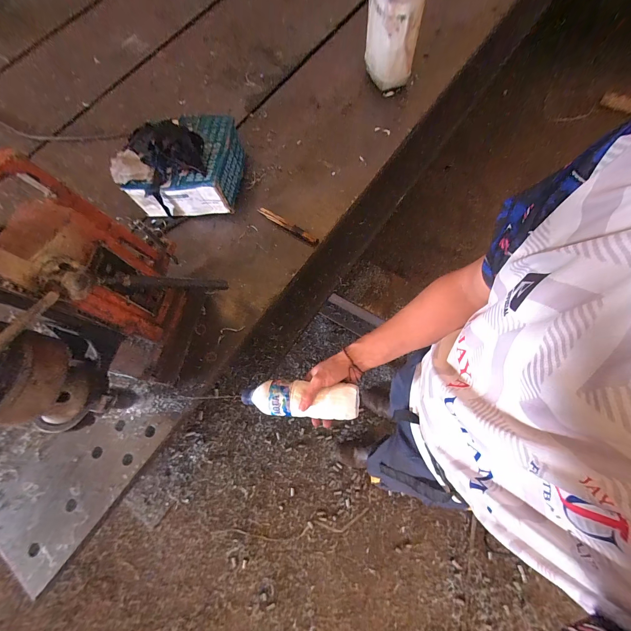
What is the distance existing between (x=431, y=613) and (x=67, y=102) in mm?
2297

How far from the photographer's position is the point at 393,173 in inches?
36.43

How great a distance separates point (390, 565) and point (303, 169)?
1494 mm

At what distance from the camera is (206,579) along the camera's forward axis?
1.161m

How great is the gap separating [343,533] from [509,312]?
4.259ft

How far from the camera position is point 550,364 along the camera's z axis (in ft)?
0.723

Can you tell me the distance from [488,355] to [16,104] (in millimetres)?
1506

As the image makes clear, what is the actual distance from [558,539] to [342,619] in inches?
52.40

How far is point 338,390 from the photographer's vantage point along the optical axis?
519 mm

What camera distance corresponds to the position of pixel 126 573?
118.7 centimetres

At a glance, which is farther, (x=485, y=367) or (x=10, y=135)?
(x=10, y=135)

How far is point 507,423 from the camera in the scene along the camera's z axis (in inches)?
9.82

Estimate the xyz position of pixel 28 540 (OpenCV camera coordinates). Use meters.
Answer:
(-0.586, 0.459, 0.599)

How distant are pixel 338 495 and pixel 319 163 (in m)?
1.290

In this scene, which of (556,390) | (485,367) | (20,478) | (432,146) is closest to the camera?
(556,390)

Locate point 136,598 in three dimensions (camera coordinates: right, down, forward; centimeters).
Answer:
(-71.4, 112.8, 116.0)

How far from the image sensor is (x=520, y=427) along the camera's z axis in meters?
0.239

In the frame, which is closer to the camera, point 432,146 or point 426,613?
point 432,146

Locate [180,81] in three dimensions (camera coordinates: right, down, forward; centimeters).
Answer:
(-45.9, -79.7, 98.4)

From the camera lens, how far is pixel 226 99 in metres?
1.011

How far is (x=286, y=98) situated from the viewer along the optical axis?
980 mm

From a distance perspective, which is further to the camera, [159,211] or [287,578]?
[287,578]

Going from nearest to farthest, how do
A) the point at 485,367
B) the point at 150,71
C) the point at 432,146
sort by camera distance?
the point at 485,367 → the point at 432,146 → the point at 150,71
